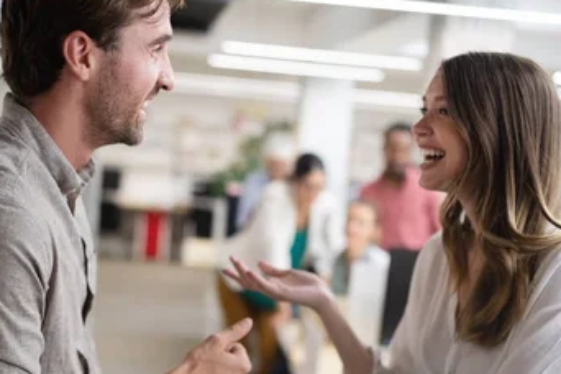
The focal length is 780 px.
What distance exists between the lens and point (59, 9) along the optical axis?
1.20 m

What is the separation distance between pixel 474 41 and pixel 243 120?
408 inches

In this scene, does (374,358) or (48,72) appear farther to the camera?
(374,358)

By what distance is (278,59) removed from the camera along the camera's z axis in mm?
8273

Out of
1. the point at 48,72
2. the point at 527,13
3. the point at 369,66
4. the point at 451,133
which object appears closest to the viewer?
the point at 48,72

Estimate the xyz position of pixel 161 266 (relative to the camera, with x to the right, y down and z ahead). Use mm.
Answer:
(-1988, 1327, 12951)

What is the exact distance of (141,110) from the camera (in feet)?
4.21

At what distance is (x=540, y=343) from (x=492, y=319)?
0.12 m

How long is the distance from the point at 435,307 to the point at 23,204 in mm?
863

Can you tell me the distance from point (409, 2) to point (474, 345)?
268 cm

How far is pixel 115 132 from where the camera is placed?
4.18ft

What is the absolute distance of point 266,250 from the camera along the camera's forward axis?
4.28m

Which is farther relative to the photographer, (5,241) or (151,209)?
(151,209)

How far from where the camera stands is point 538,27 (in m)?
5.01

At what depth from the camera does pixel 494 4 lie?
3.94 metres

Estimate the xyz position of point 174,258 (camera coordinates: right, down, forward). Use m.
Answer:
(-1.88, 1.26, 13.76)

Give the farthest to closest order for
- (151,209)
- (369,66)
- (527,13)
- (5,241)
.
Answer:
1. (151,209)
2. (369,66)
3. (527,13)
4. (5,241)

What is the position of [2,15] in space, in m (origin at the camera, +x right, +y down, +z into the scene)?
(-0.46, -0.28, 1.28)

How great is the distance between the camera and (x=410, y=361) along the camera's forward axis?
1653 millimetres

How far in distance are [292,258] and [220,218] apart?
9.00 m

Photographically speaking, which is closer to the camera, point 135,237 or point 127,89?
point 127,89

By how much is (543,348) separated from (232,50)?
6818 mm

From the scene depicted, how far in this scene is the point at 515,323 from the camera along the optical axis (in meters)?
1.37
